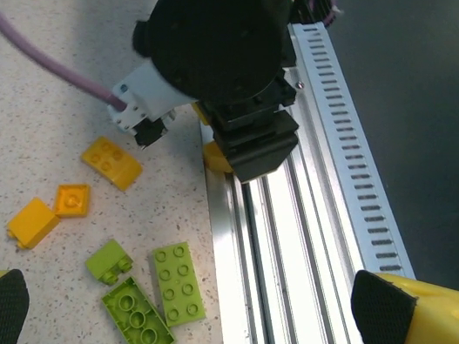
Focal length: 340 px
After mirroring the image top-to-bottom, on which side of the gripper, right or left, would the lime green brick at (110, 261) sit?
Left

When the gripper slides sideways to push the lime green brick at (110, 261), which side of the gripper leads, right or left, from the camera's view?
Left

